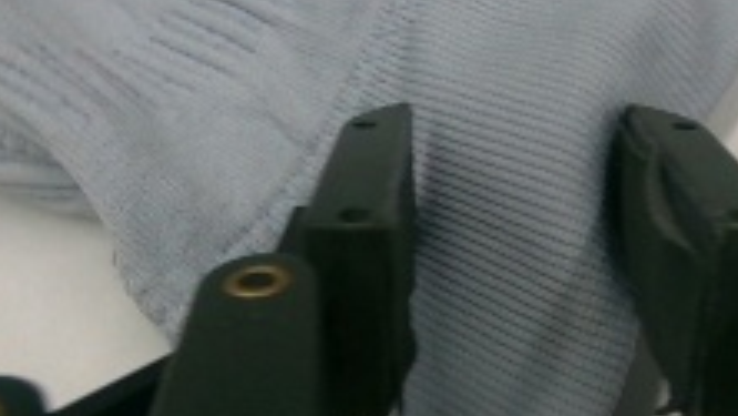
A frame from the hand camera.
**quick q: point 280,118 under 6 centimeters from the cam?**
No.

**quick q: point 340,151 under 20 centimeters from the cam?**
Yes.

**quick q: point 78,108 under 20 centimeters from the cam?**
Yes.

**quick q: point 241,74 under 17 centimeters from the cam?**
Yes.

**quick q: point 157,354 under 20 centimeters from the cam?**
Yes.

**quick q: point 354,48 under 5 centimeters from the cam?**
No.

